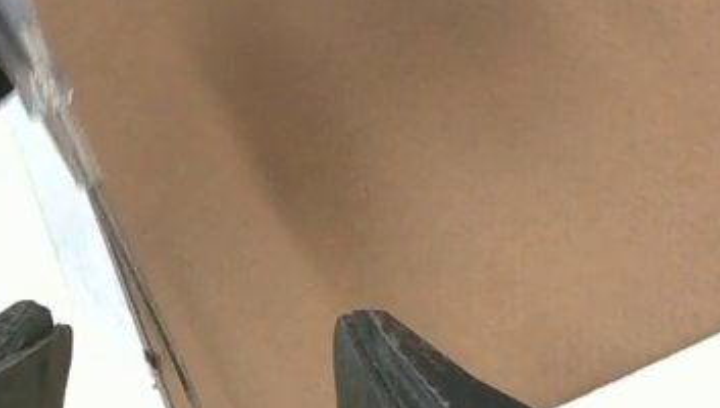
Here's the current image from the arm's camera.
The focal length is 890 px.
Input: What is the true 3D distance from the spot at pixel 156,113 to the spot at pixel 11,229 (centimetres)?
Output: Roughly 7.2 cm.
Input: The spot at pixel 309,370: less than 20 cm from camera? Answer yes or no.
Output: No.
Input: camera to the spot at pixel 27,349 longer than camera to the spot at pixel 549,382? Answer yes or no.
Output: No.
